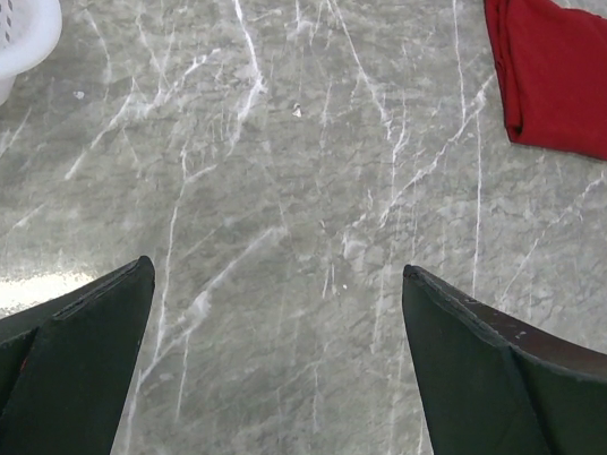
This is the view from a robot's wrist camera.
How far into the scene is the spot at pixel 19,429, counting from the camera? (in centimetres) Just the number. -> 7.8
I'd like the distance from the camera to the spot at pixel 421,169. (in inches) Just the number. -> 17.3
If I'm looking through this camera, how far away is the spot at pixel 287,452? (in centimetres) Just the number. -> 32.8
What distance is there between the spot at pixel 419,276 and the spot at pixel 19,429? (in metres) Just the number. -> 0.104
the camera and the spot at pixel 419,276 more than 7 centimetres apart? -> Yep.
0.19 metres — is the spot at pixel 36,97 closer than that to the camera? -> Nope.
